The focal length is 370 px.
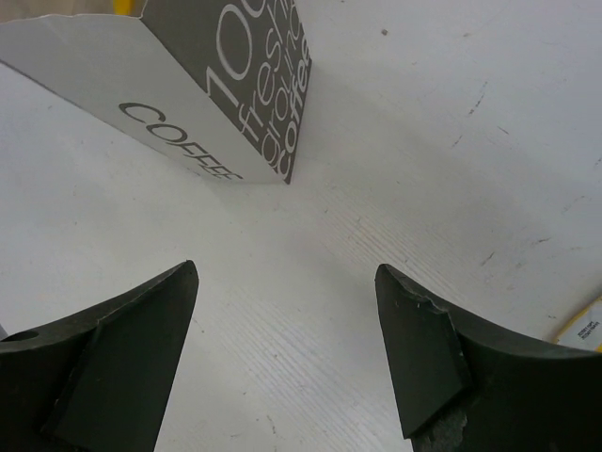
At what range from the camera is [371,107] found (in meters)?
0.34

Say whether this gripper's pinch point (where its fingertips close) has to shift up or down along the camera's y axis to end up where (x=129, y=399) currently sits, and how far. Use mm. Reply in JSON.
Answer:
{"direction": "down", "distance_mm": 26}

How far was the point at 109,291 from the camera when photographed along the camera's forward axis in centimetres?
36.7

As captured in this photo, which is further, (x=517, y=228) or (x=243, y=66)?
(x=517, y=228)

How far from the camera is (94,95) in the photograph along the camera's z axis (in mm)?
198

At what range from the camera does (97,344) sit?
76mm

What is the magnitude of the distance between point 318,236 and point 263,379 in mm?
135

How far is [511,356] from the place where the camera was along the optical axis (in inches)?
2.34

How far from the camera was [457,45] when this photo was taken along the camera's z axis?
13.07 inches

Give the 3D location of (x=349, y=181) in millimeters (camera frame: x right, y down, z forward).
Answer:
(43, -46, 334)

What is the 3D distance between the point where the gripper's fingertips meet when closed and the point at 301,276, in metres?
0.18

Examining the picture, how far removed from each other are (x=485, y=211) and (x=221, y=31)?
24.4 cm

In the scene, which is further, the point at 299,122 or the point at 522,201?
the point at 299,122

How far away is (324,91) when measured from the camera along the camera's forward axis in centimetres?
35.2

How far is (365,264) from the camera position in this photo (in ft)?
1.05

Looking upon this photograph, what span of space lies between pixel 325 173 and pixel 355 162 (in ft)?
0.09

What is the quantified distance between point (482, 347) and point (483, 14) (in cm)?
36.6

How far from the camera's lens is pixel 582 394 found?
46 millimetres

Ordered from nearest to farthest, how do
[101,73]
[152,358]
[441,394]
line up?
[441,394] < [152,358] < [101,73]

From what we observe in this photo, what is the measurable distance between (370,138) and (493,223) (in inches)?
5.05

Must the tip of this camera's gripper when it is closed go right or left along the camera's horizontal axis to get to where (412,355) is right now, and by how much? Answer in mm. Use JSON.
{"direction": "right", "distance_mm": 37}

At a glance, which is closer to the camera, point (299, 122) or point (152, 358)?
point (152, 358)

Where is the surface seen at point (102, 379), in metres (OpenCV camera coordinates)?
(-0.043, 0.032, 0.079)

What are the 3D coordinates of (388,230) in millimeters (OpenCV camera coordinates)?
(75, -1, 321)

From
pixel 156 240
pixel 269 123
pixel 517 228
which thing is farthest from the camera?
pixel 156 240

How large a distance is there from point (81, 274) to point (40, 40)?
0.28m

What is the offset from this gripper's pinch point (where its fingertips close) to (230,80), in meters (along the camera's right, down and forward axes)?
(-0.033, -0.102, 0.057)
